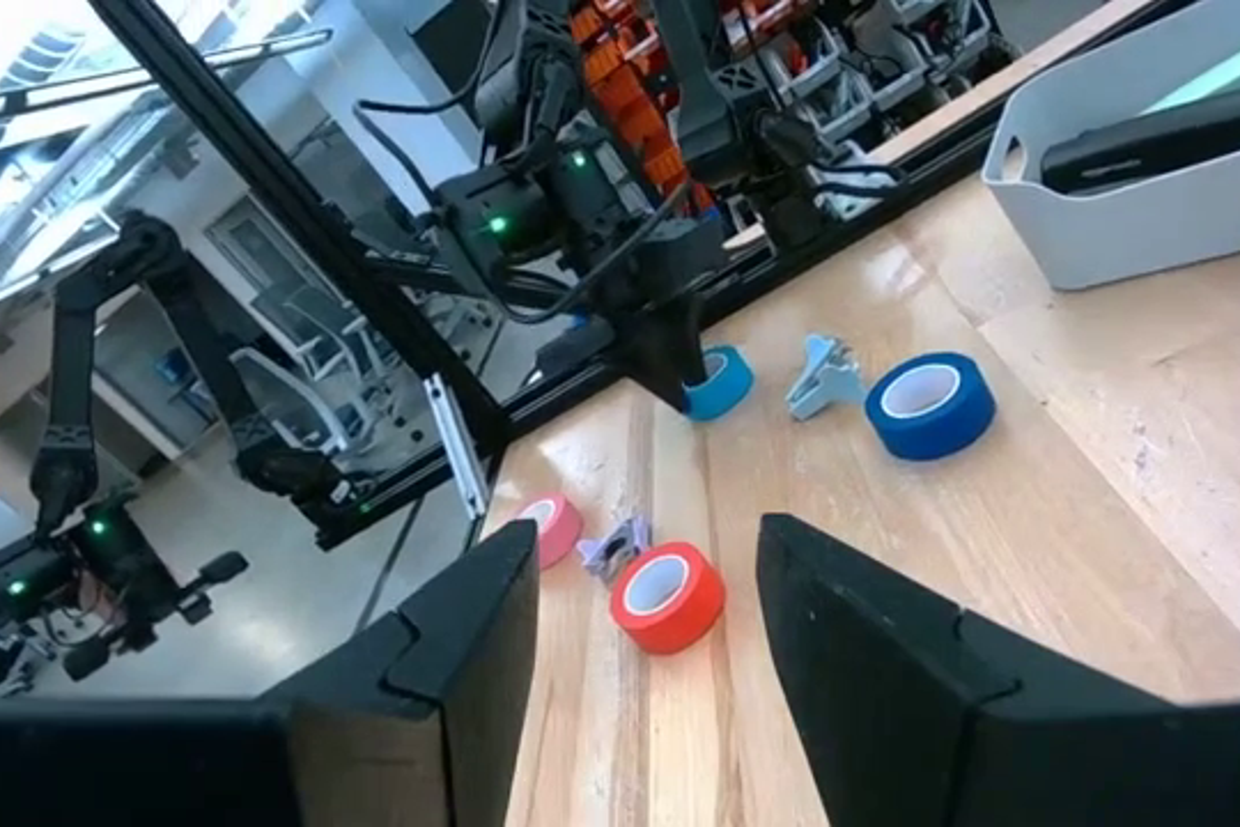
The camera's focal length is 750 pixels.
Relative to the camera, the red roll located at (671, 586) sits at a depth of 42.6cm.
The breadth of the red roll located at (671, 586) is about 5.8cm.
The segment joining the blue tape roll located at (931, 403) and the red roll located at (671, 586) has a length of 17.4cm.
